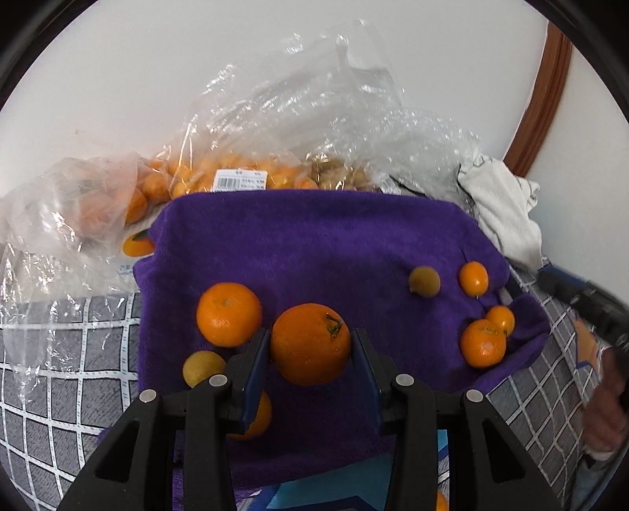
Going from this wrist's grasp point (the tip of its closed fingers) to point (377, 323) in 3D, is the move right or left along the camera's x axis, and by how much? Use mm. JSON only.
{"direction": "right", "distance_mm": 49}

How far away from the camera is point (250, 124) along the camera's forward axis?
23.8 centimetres

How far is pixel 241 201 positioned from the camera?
199mm

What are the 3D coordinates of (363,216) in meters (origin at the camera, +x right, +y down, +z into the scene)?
(0.053, -0.057, 0.242)

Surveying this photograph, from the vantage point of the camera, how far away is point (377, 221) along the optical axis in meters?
0.247

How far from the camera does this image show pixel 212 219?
0.190 m

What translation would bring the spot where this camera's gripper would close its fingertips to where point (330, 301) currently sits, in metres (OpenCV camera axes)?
(0.014, -0.013, 0.049)

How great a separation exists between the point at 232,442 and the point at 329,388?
0.216 feet

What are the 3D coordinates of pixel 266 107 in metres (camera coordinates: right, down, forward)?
(-0.053, -0.194, 0.234)

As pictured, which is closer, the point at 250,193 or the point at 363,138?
the point at 250,193

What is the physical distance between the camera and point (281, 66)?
0.206 m

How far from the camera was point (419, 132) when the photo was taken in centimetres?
28.4

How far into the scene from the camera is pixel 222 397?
0.238 ft

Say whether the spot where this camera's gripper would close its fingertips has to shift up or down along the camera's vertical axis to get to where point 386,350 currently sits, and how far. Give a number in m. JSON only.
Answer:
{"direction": "down", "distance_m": 0.020}

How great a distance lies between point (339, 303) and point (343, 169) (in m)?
0.171

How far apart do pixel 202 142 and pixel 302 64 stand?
5.99 inches

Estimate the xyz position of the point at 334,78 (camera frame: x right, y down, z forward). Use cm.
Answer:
(2.9, -24.6, 23.4)

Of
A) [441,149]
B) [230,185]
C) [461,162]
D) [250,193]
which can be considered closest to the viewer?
[250,193]

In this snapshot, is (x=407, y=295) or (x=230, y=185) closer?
(x=407, y=295)

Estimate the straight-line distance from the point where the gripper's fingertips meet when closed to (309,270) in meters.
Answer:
0.075

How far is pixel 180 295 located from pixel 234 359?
0.075m

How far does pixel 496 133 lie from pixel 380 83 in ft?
1.148

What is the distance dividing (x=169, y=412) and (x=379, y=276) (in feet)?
0.603

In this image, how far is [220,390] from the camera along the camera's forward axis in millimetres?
73

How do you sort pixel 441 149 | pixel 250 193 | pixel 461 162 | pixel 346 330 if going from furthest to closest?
pixel 461 162 → pixel 441 149 → pixel 250 193 → pixel 346 330

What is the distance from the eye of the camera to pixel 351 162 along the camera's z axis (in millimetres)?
271

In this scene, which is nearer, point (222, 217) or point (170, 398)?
point (170, 398)
